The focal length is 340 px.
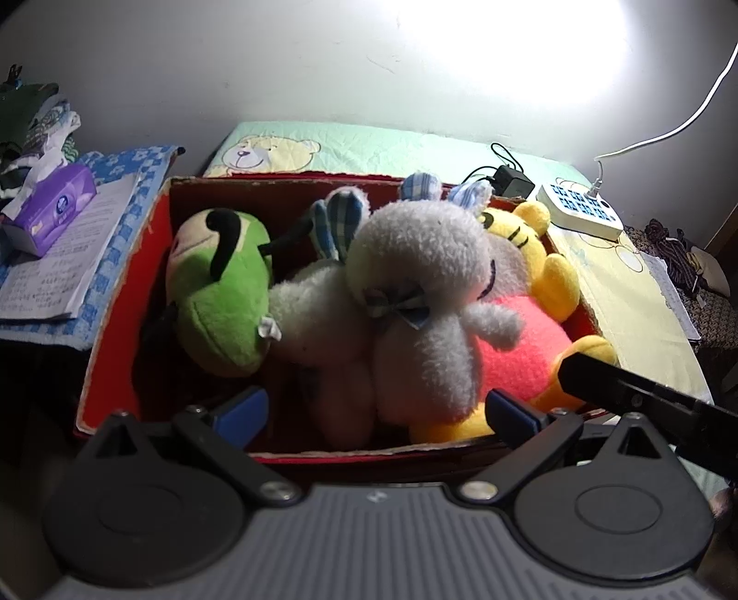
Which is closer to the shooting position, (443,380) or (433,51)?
(443,380)

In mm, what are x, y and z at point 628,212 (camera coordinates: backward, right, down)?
(-800, 743, -283)

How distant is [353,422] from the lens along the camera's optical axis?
181 mm

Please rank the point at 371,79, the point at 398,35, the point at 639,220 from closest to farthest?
1. the point at 398,35
2. the point at 371,79
3. the point at 639,220

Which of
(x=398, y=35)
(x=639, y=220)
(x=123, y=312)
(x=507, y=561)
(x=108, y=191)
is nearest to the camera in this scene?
(x=507, y=561)

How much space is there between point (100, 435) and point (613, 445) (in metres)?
0.134

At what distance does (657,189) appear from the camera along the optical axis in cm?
72.6

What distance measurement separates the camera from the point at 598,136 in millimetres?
614

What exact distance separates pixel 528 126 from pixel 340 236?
625 mm

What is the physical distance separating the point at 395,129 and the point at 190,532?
67.5 cm

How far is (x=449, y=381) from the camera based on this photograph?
0.151 meters

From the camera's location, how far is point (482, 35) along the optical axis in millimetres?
450

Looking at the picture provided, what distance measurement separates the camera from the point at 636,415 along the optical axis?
0.259 feet

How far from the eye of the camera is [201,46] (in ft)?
1.338

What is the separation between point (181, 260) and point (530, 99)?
2.254 ft

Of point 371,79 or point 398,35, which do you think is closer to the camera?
point 398,35

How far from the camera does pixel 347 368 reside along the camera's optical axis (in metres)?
0.185

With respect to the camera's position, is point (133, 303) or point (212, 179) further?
point (212, 179)

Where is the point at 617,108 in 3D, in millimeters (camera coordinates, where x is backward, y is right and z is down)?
(-546, 545, -455)

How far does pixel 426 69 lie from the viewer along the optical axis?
1.665 ft

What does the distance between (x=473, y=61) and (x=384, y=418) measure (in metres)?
0.620

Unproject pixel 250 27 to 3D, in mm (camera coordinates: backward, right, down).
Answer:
(-402, -219, -469)

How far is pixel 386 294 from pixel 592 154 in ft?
2.594
